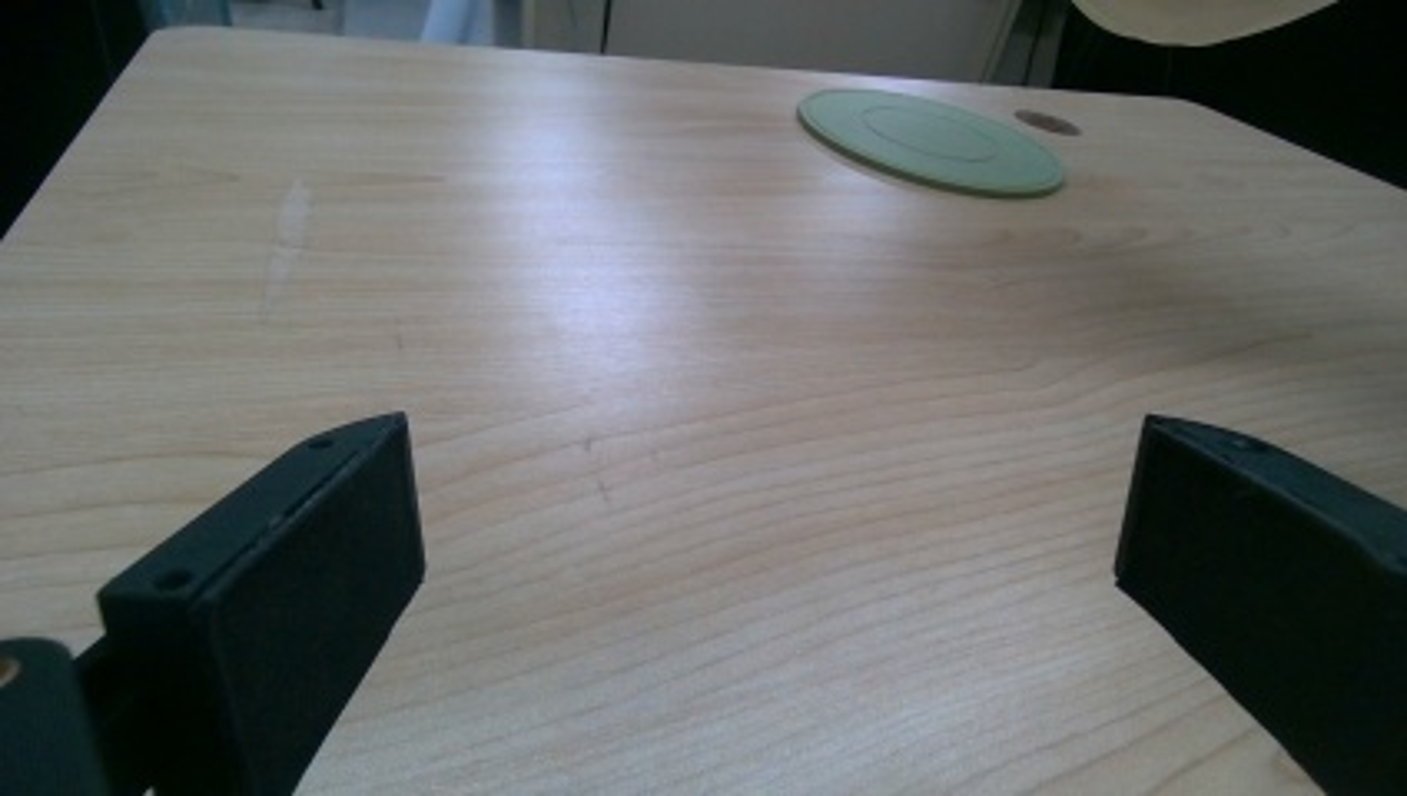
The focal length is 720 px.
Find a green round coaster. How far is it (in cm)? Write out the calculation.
Location: (910, 137)
Opposite edges: (798, 110), (1062, 176)
Apparent span = √((1062 - 798)² + (176 - 110)²) = 272 px
True span ≈ 15.6 cm
Distance from the camera = focal length · true span / apparent span = 720 · 15.6 / 272 = 41.3 cm
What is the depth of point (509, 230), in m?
0.263
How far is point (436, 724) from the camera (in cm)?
12.6
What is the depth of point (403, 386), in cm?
18.9
